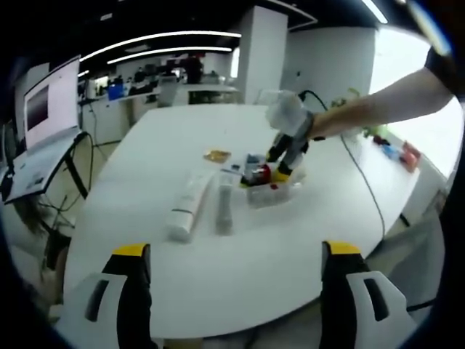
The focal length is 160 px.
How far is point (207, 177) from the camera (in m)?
0.35
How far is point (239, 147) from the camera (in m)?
0.51
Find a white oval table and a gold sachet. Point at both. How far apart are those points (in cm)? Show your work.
White oval table: at (239, 290), depth ≈ 17.3 cm
Gold sachet: at (216, 155), depth ≈ 45.7 cm
Gap in the image plane ≈ 22.9 cm
Depth gap = 45.7 - 17.3 = 28.4 cm
Straight-line distance = sqrt(gap in the image plane^2 + depth gap^2) = sqrt(22.9^2 + 28.4^2) = 36.5 cm
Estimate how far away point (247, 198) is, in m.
0.32
